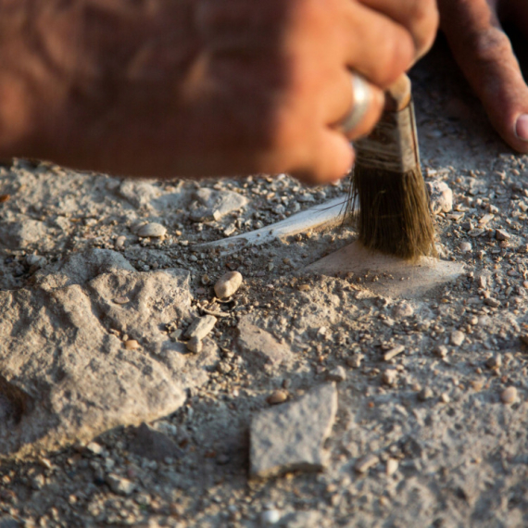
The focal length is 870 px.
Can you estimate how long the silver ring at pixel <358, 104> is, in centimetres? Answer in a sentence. The maximum extent of the silver ring at pixel <358, 104> is roughly 1.9 cm.
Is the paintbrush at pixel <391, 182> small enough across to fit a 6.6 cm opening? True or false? true
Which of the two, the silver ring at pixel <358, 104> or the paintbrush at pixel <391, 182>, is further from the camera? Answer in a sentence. For the silver ring at pixel <358, 104> versus the paintbrush at pixel <391, 182>, the deeper object is the paintbrush.
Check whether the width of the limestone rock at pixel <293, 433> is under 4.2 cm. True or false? true
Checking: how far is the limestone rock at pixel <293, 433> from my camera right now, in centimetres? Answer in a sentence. The distance from the camera to the limestone rock at pixel <293, 433> comes out to 32.5 cm.
